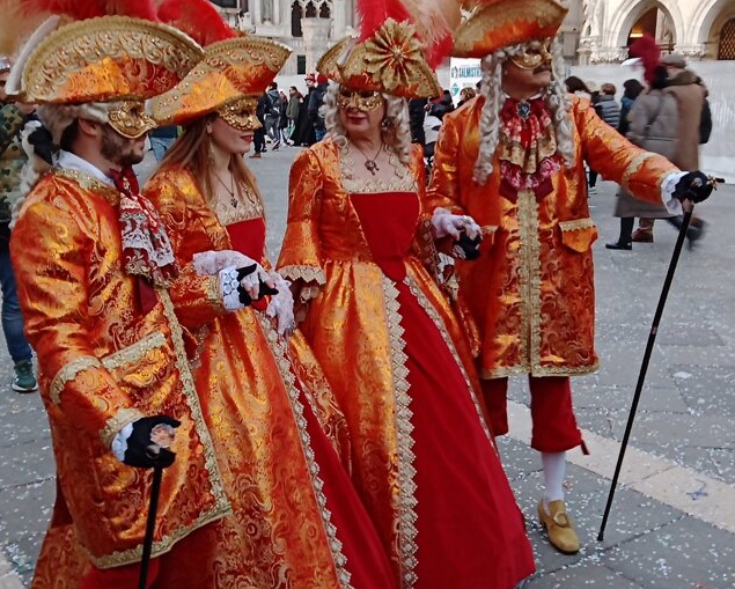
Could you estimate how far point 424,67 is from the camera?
2830mm

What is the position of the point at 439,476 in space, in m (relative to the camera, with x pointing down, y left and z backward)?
(0.56, -0.22, -2.67)

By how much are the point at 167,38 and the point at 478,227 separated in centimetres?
131

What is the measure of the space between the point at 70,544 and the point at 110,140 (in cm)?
111

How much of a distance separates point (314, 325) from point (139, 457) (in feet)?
3.86

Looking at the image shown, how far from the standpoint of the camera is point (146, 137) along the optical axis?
6.84 feet

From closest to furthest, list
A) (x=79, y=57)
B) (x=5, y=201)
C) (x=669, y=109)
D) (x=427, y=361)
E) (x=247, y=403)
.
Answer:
(x=79, y=57), (x=247, y=403), (x=427, y=361), (x=5, y=201), (x=669, y=109)

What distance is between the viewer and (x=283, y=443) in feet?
7.60

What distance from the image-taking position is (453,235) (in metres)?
2.93

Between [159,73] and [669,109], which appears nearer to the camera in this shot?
[159,73]

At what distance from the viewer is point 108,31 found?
195cm

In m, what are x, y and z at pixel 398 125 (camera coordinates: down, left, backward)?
(-0.57, -0.11, -2.92)

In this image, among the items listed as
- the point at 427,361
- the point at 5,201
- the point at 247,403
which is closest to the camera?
the point at 247,403

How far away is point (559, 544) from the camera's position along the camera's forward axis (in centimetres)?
315

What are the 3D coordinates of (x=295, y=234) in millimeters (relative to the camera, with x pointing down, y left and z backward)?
(-199, 237, -2871)

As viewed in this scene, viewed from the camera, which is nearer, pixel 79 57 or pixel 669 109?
pixel 79 57

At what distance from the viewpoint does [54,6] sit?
2.04 m

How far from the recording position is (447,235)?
296 centimetres

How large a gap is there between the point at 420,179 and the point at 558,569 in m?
1.46

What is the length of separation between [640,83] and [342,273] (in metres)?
8.99

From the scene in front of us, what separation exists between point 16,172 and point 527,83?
3.29 m

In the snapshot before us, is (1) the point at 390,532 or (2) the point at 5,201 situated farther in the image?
(2) the point at 5,201

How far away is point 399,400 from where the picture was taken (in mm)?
2691
